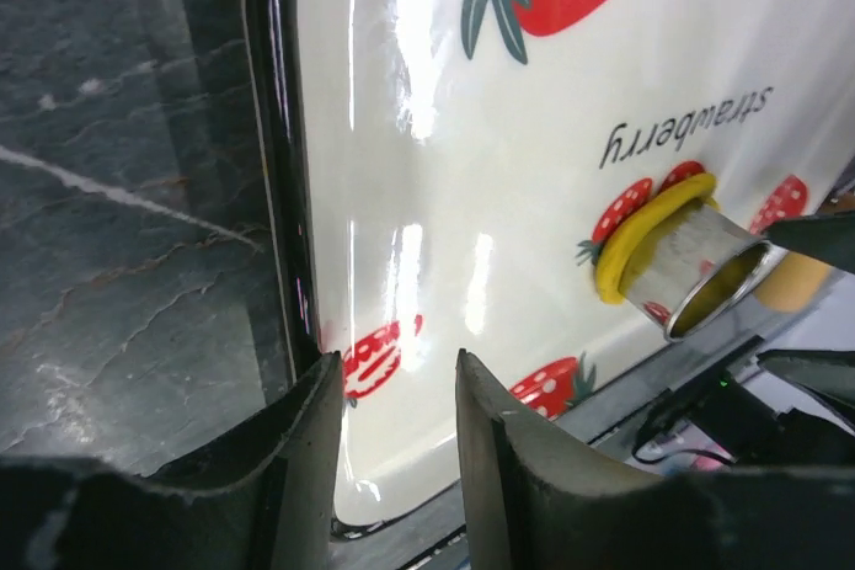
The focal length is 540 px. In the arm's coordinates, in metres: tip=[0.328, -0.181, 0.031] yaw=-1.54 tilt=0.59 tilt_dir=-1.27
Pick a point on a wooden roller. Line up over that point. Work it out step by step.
Wooden roller: at (789, 288)
Where the gripper would land: (358, 316)
Offset right in the image: about 0.347 m
Offset up in the image: about -0.142 m (as if seen from straight overhead; perspective puts the point's pixel above the landing spot)
Image right, in the arm's axes = (cos(yaw), sin(yaw)) = (cos(-1.54), sin(-1.54)) = (0.031, -1.000)
Image up, in the arm's axes = (-sin(yaw), cos(yaw)) = (1.000, 0.031)
Move = offset right * image right + offset up * image up = 0.347 * (0.031, -1.000) + (-0.142) * (1.000, 0.031) = (-0.131, -0.351) m
Target = tip + move = (0.328, -0.181) + (-0.131, -0.351) = (0.197, -0.532) m
Distance to move = sqrt((-0.131)^2 + (-0.351)^2) = 0.375 m
Lined up already (within 0.02 m)? 0.375 >= 0.02, so no
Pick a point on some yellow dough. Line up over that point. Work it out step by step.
Yellow dough: at (694, 188)
Where the gripper would land: (358, 316)
Offset right in the image: about 0.164 m
Offset up in the image: about -0.005 m (as if seen from straight overhead; perspective puts the point's pixel above the landing spot)
Image right, in the arm's axes = (cos(yaw), sin(yaw)) = (cos(-1.54), sin(-1.54)) = (0.031, -1.000)
Image up, in the arm's axes = (-sin(yaw), cos(yaw)) = (1.000, 0.031)
Move = offset right * image right + offset up * image up = 0.164 * (0.031, -1.000) + (-0.005) * (1.000, 0.031) = (0.000, -0.164) m
Target = tip + move = (0.328, -0.181) + (0.000, -0.164) = (0.328, -0.345) m
Distance to move = sqrt(0.000^2 + (-0.164)^2) = 0.164 m
Lined up already (within 0.02 m)? 0.164 >= 0.02, so no
